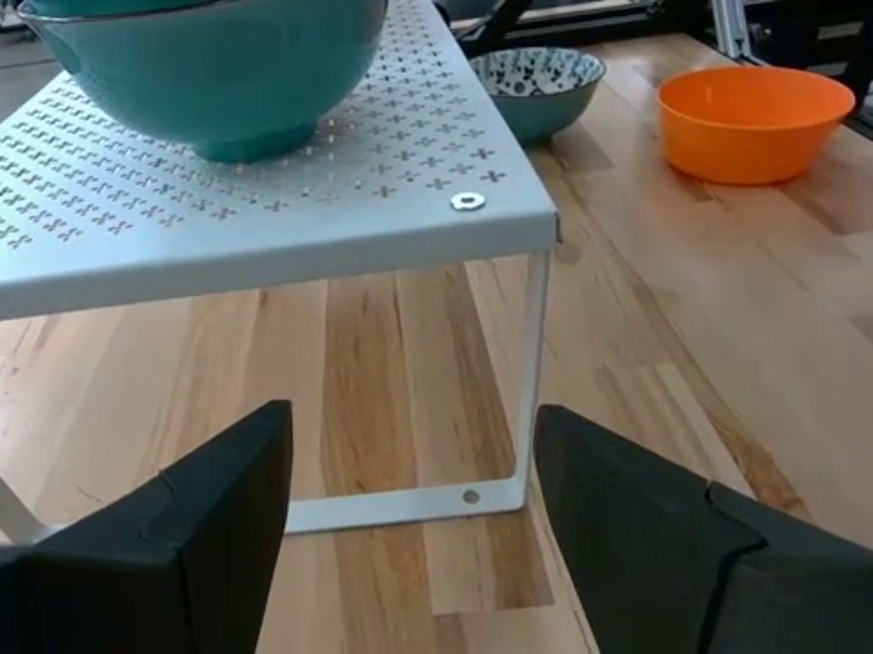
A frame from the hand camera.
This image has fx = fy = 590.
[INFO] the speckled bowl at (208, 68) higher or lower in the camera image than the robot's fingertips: Higher
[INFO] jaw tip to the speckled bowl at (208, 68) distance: 4 inches
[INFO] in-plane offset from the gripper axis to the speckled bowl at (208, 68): Left by 2 inches and up by 3 inches
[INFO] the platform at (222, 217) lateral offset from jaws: Left by 2 inches
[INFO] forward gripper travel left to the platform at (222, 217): 3 inches
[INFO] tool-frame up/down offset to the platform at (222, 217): Up by 1 inch
